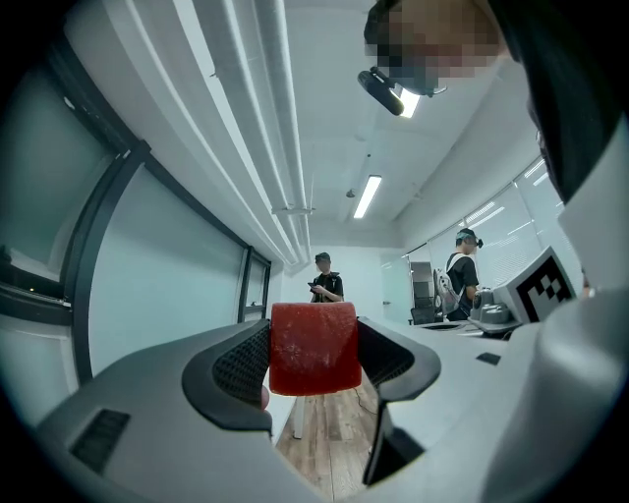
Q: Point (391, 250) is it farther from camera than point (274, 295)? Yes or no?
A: Yes.
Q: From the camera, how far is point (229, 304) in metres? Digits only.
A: 1.57
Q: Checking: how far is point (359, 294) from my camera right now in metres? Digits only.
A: 3.69
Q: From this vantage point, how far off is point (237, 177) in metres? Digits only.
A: 1.02
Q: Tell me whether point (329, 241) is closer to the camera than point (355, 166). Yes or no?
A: No.
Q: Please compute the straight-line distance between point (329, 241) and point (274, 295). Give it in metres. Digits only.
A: 2.20
